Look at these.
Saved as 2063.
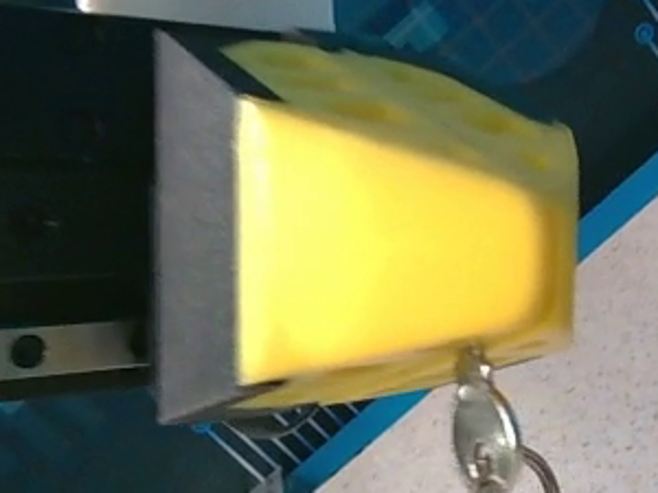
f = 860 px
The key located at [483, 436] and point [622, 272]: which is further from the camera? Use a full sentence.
Checking the key located at [483, 436] against point [622, 272], the farther from the camera turns out to be point [622, 272].

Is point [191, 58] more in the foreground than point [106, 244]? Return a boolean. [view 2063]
true

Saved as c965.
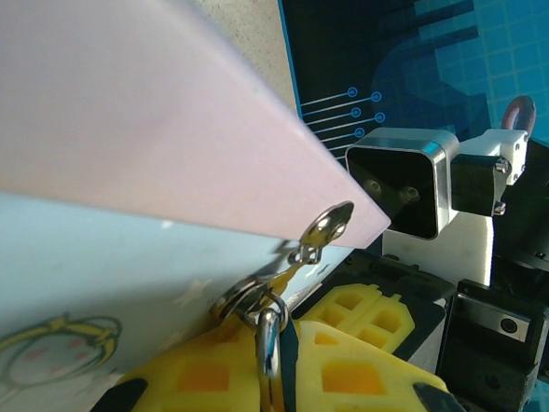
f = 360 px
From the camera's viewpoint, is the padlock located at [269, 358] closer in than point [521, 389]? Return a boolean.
true

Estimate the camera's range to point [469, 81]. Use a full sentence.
From where the picture was taken, point [469, 81] is about 58.6 centimeters away.

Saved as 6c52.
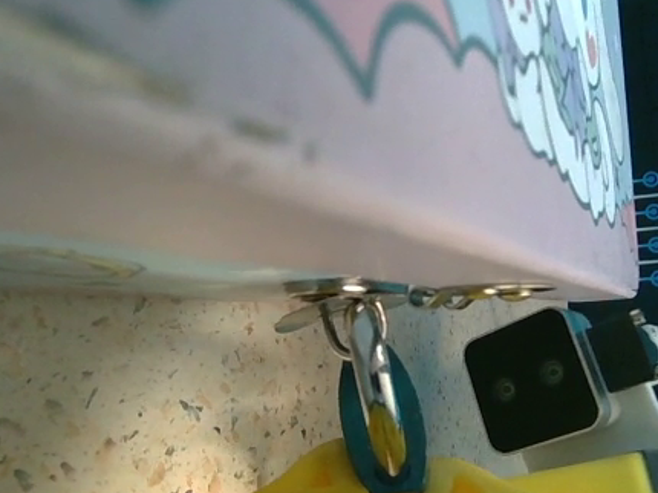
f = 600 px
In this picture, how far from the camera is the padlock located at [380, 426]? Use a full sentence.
From the lens, the padlock located at [380, 426] is about 8.2 centimeters away.

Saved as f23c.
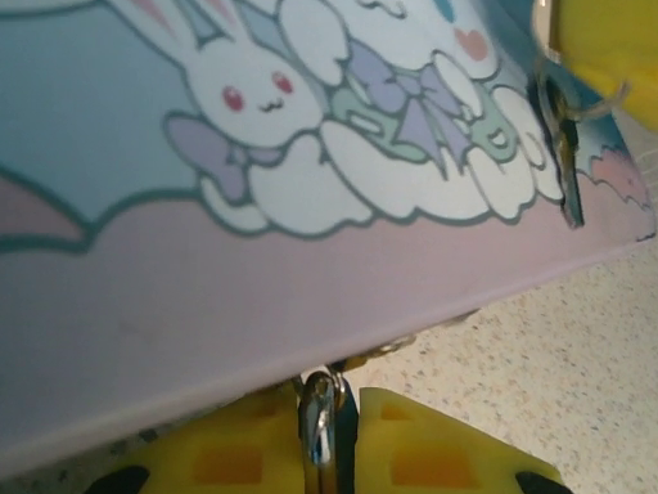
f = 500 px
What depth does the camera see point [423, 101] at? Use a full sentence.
From where the picture was taken, point [423, 101] is about 6.3 centimeters away.

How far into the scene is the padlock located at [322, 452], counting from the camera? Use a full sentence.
Seen from the camera, the padlock located at [322, 452] lies at a depth of 6.4 centimeters.

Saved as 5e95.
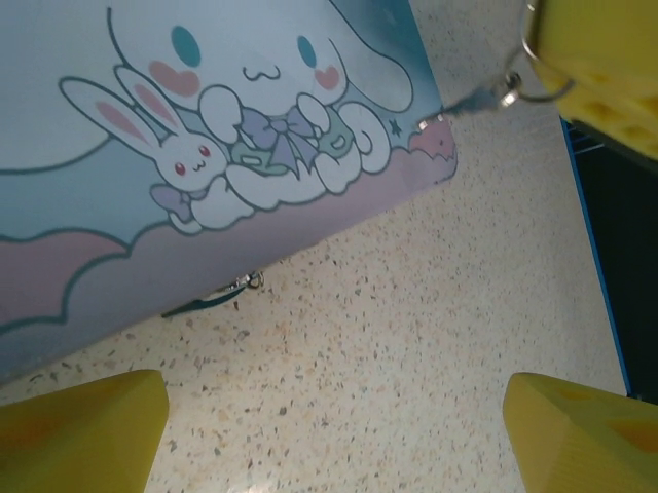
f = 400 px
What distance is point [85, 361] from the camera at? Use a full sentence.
The distance from the camera to point [85, 361] is 12.0 centimeters.

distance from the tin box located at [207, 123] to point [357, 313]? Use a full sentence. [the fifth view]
Between the tin box located at [207, 123] and point [357, 313], the distance is 14.5 centimeters.

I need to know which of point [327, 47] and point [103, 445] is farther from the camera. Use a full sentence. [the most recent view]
Ranking point [327, 47] and point [103, 445] by depth, the farther comes out as point [327, 47].

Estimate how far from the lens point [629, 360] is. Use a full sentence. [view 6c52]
Point [629, 360] appears at a camera distance of 17.9 centimeters.

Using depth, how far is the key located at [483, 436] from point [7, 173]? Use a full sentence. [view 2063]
A string stretched from the key located at [483, 436] to point [7, 173] would measure 8.5 centimeters.

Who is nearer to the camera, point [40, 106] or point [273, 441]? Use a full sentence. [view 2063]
Looking at point [40, 106] and point [273, 441], what sits nearer the lens is point [40, 106].

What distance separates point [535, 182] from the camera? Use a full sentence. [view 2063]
The distance between the lens and point [535, 182] is 9.4 centimeters.

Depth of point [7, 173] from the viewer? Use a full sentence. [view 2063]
The scene depth at point [7, 173] is 13.9 centimeters.

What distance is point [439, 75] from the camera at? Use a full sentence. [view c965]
From where the picture was taken, point [439, 75] is about 60.0 centimeters away.

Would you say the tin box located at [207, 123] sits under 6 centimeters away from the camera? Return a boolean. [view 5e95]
false

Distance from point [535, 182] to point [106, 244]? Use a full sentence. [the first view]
As the crow flies, point [106, 244] to point [535, 182] is 8.2 centimeters.

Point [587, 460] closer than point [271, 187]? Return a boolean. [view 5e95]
true

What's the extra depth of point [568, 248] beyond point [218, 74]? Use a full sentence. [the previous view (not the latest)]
Relative to the camera, point [568, 248] is deeper than point [218, 74] by 3.2 centimeters.

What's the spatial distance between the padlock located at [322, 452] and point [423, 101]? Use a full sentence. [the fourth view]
Going straight from the padlock located at [322, 452] to point [423, 101] covers 4.6 centimeters.

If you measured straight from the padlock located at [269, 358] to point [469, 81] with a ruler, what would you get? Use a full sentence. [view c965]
The distance separating the padlock located at [269, 358] and point [469, 81] is roughly 65.1 centimeters.

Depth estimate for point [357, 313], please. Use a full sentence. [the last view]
Point [357, 313] appears at a camera distance of 20.5 centimeters.

